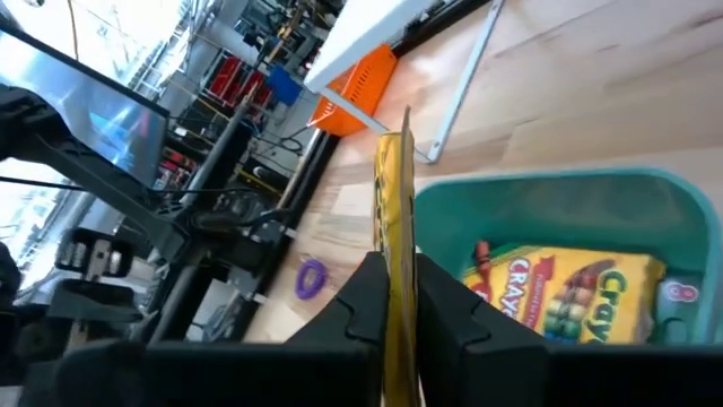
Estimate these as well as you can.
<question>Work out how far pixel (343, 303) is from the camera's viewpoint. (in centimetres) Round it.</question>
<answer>7 centimetres</answer>
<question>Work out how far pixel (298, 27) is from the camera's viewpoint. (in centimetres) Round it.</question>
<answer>482 centimetres</answer>
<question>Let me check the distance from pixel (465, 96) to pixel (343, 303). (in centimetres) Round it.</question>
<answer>33 centimetres</answer>
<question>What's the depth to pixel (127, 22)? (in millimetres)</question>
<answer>3900 millimetres</answer>
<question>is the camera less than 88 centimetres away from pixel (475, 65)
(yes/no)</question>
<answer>Yes</answer>
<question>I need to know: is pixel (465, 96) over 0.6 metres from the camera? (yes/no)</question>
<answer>No</answer>
